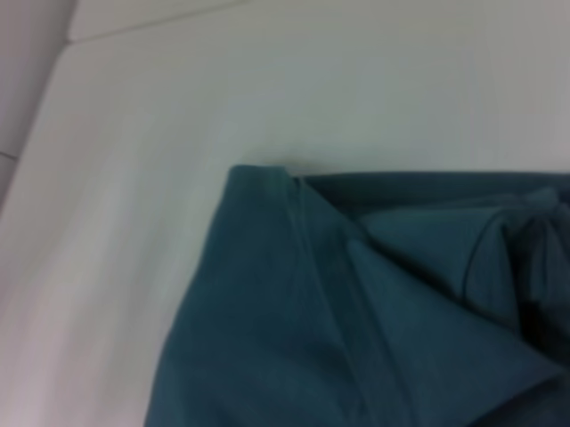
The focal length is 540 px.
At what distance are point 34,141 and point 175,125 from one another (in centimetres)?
28.1

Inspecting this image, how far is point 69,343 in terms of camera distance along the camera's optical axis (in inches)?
19.89

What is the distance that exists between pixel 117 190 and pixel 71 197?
0.084 m

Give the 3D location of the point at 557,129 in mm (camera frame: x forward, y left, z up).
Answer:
(278, -136, 44)

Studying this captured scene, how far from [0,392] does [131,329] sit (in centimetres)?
21.7

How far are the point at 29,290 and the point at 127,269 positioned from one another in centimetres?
17.1

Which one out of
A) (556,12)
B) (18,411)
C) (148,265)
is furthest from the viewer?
(18,411)

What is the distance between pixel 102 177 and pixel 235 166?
207 mm

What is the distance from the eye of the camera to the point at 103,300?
489 mm

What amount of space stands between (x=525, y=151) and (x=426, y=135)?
0.060m

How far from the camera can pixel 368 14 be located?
0.382 m

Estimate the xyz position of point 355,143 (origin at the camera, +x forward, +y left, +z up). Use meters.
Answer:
(0.358, -0.043, 0.048)

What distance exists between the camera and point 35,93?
717mm

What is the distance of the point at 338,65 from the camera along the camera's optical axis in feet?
1.270

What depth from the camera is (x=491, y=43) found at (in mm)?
316

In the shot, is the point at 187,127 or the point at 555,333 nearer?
the point at 555,333

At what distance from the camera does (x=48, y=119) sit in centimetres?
66.9

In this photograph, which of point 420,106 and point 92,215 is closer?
point 420,106

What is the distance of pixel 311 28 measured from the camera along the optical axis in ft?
1.361

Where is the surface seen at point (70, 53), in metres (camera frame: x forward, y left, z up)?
(0.680, 0.274, 0.203)

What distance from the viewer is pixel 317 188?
1.161ft

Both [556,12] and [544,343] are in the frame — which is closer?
[544,343]

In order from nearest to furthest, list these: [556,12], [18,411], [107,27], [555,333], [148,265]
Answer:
[555,333], [556,12], [148,265], [18,411], [107,27]
